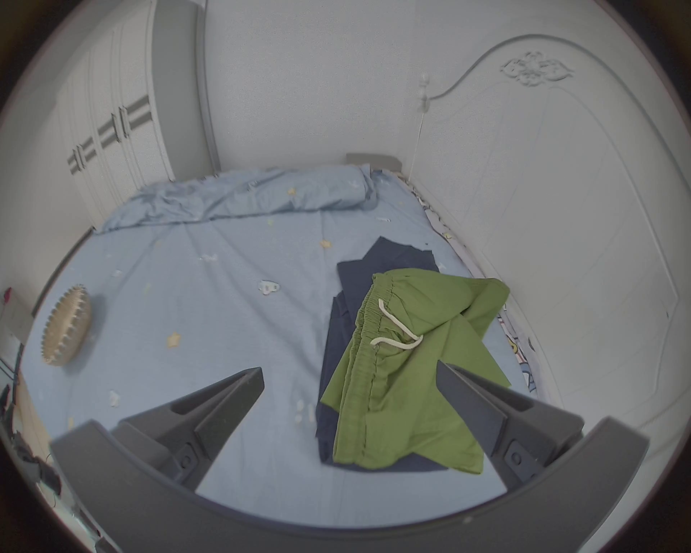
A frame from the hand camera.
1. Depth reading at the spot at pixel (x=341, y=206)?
Approx. 62.3 cm
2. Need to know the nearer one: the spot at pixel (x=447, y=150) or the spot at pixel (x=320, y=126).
The spot at pixel (x=447, y=150)
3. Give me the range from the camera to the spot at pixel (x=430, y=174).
Approx. 72.1 cm
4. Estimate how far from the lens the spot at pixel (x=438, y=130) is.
Approx. 59.6 cm
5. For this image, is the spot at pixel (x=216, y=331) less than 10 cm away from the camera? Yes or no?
No
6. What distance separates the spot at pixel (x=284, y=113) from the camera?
Approx. 109.3 cm
